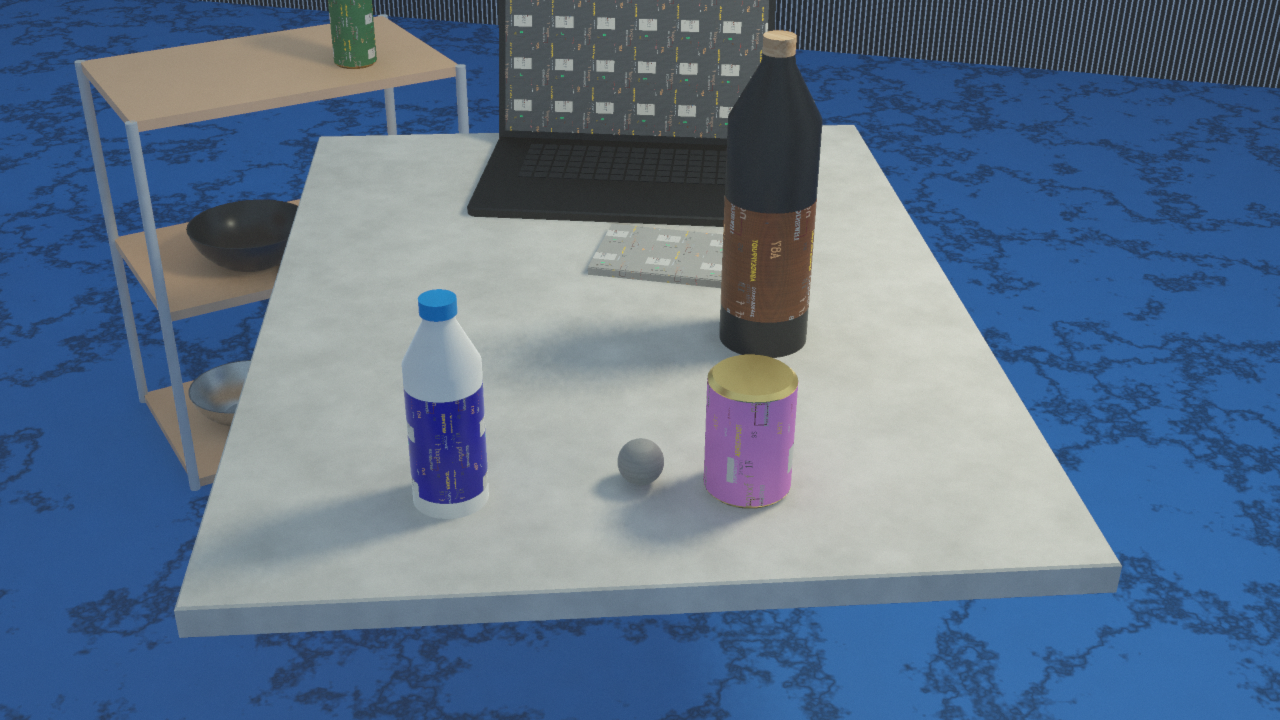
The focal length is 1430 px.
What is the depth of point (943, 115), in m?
3.854
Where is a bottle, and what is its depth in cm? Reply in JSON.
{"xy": [770, 207], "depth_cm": 133.0}
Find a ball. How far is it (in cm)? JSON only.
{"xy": [640, 461], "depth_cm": 119.3}
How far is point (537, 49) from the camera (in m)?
1.861
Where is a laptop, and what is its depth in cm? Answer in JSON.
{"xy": [618, 108], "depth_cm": 187.5}
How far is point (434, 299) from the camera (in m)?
1.106
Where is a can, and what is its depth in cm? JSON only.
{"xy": [750, 430], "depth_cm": 114.7}
